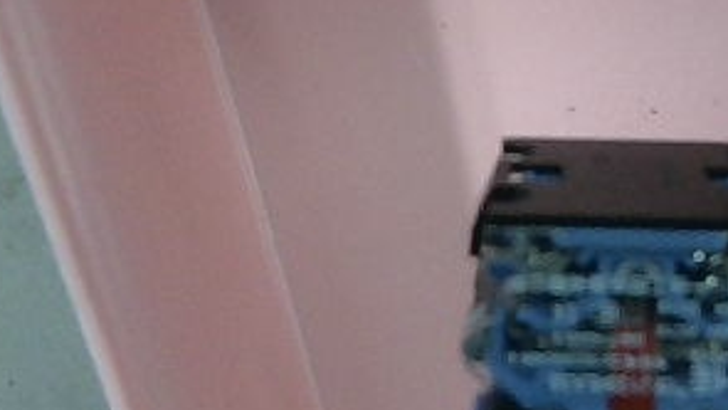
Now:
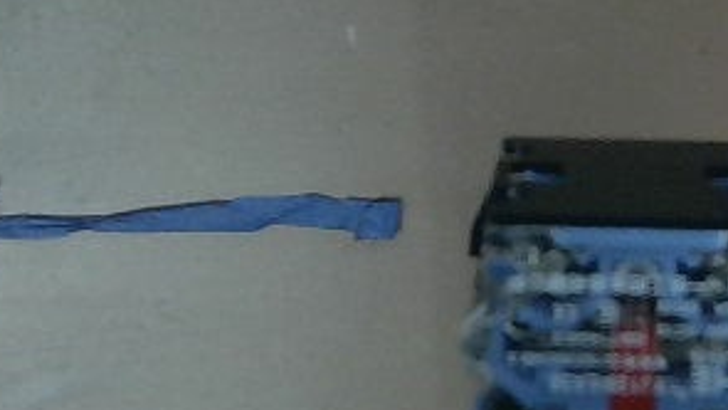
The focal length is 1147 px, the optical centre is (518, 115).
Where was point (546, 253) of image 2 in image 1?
moved
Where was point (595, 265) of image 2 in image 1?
moved
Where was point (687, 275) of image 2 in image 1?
moved
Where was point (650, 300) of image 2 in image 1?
moved
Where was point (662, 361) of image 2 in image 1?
moved
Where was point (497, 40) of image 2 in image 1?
out of view
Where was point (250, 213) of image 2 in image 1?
out of view
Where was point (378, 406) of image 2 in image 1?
out of view
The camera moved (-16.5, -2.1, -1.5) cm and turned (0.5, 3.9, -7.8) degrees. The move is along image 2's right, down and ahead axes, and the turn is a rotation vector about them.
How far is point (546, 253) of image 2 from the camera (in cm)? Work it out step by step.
In image 1: it moved, so can't triangulate
Depth by eye ≈ 12.4 cm
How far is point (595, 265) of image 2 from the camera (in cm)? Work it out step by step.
In image 1: it moved, so can't triangulate
Depth by eye ≈ 12.2 cm
